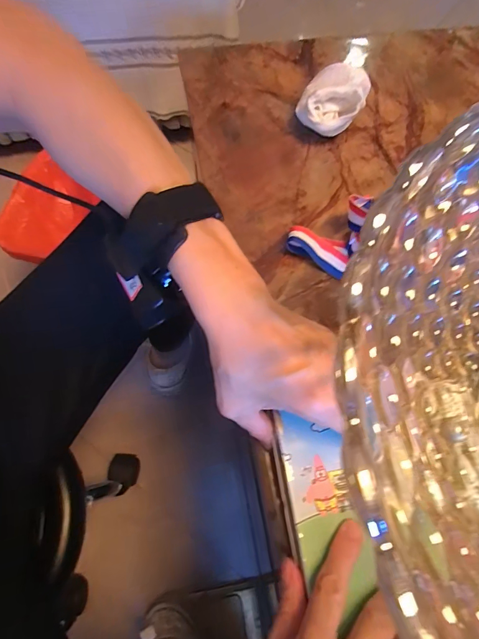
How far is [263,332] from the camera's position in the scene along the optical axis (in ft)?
0.680

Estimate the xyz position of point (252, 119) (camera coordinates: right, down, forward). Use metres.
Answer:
(0.015, -0.230, 0.416)

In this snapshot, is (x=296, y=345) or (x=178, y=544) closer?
(x=296, y=345)

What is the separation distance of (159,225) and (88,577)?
2.054 ft

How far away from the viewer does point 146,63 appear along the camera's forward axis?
76.9 cm

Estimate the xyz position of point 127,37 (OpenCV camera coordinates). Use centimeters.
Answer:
(-22.6, -56.7, 72.4)

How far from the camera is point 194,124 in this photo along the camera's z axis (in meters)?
0.411

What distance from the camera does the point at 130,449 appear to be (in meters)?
0.665

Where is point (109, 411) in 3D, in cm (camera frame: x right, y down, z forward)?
(-24.3, 17.2, 67.2)

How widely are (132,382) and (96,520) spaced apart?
0.238 metres

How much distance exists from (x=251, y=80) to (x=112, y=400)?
22.13 inches

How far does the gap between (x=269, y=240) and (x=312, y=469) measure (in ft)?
0.690

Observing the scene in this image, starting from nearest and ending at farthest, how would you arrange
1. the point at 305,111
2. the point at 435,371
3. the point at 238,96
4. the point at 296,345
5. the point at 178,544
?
the point at 435,371 → the point at 296,345 → the point at 305,111 → the point at 238,96 → the point at 178,544

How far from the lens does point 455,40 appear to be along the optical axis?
19.71 inches

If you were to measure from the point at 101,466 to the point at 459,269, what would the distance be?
2.138 feet

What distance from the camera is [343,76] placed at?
14.51 inches

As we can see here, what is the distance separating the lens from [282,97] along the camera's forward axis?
17.23 inches

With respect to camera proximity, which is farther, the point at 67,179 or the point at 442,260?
the point at 67,179

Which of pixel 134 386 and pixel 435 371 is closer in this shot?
pixel 435 371

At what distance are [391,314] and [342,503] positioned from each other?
0.143 m

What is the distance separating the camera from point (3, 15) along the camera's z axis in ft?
0.649

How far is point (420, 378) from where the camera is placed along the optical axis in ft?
0.550

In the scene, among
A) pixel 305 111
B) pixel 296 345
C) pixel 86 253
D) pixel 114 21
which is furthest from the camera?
pixel 114 21
